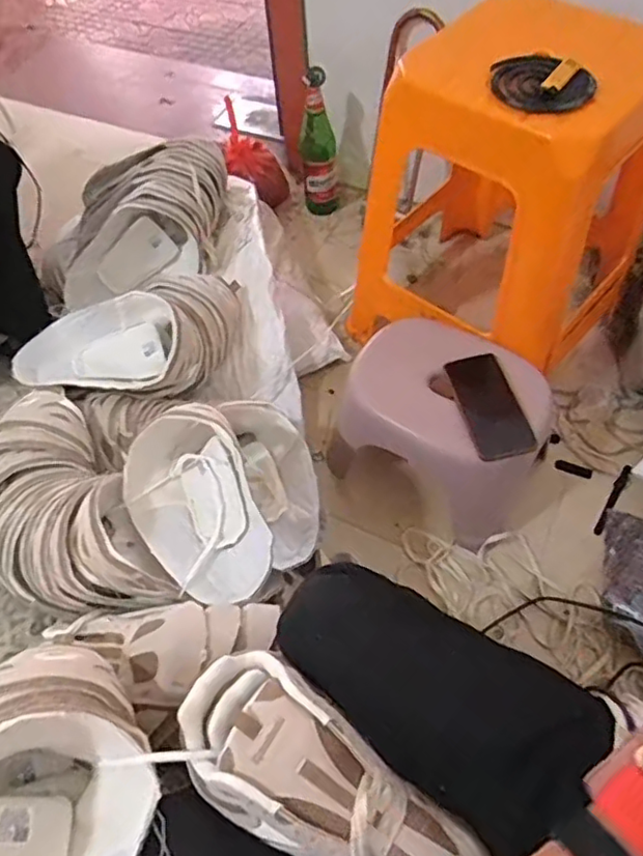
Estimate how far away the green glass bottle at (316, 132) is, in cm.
126.6
